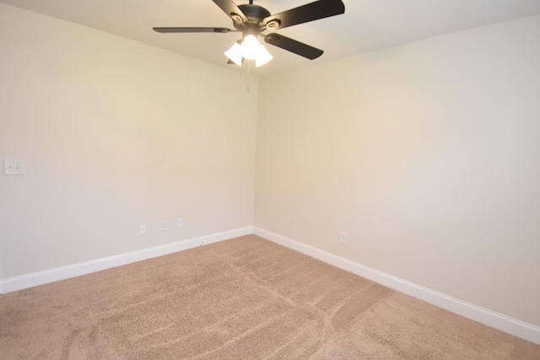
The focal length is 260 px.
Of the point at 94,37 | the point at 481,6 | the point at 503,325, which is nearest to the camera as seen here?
the point at 481,6

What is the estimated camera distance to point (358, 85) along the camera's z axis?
2826 mm

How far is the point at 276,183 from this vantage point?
3.79m

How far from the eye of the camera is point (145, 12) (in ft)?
6.85

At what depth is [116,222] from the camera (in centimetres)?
282

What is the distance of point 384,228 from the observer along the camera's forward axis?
2725 millimetres

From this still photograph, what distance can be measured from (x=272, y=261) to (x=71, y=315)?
1944mm

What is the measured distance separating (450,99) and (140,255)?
3.53 meters

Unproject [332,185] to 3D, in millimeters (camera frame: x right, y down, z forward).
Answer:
(758, 71, 3129)

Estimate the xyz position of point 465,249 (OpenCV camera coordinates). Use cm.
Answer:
(170, 61, 225)

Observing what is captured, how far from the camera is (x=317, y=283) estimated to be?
2701mm

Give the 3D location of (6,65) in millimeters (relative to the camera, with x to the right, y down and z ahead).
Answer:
(-2159, -940, 2125)

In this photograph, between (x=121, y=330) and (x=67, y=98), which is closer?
(x=121, y=330)

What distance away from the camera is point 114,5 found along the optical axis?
200 cm

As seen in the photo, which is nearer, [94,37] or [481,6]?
[481,6]

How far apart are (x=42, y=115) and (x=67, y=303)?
1.64 meters

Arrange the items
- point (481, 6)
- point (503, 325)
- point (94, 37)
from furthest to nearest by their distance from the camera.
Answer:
1. point (94, 37)
2. point (503, 325)
3. point (481, 6)

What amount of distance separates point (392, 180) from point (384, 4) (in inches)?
61.0

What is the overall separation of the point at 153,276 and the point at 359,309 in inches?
80.1

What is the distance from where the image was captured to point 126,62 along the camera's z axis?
2.69 meters

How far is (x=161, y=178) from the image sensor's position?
310 cm

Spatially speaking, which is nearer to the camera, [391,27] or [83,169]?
[391,27]

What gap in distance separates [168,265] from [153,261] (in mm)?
219
